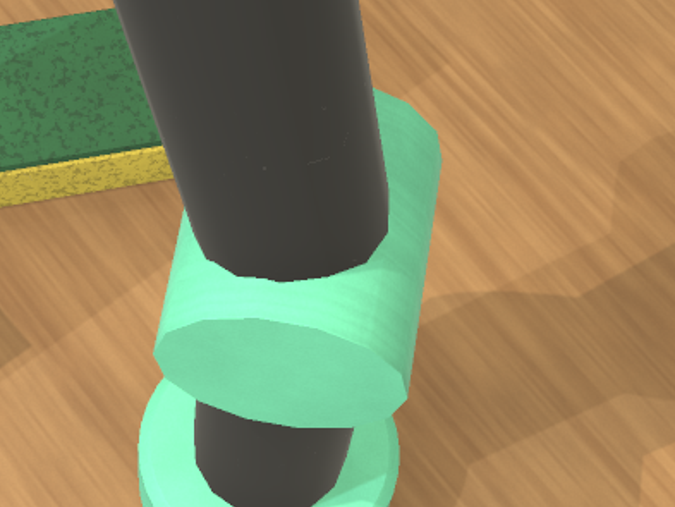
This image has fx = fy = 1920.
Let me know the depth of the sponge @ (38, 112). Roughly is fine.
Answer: 70 cm
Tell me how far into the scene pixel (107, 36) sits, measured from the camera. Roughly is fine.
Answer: 72 cm
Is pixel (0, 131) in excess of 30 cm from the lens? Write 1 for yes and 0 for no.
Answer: 1
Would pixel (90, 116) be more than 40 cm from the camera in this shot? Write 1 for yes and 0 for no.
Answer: 1
